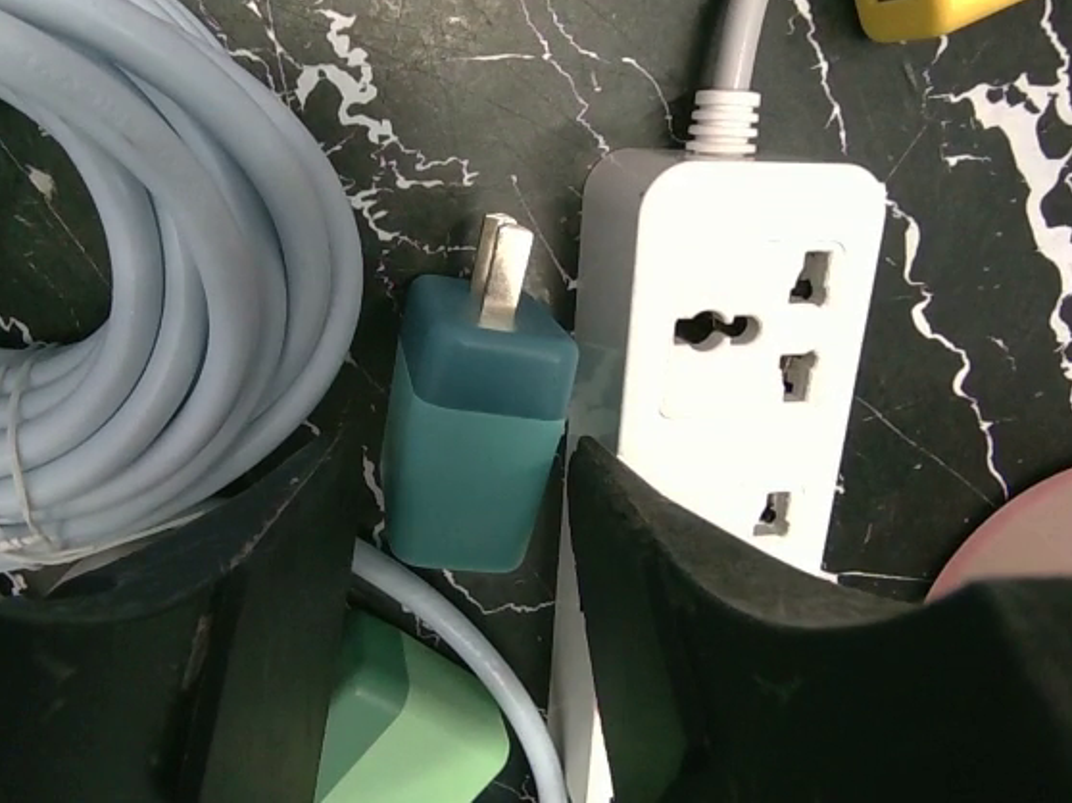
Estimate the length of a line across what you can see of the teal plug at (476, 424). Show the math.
Actual size ≈ 6.2 cm
Edge pixels: (454, 568), (509, 217)
Size in the image = √((509 - 454)² + (568 - 217)²) = 355 px
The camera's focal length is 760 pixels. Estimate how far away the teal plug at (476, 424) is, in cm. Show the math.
Distance = focal length × actual size / size in the image = 760 × 6.2 / 355 = 13.3 cm
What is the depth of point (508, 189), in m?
0.155
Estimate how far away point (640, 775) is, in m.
0.083
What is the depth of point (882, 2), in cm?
14.7
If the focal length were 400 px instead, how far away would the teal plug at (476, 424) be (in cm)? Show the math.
Distance = focal length × actual size / size in the image = 400 × 6.2 / 355 = 7.0 cm
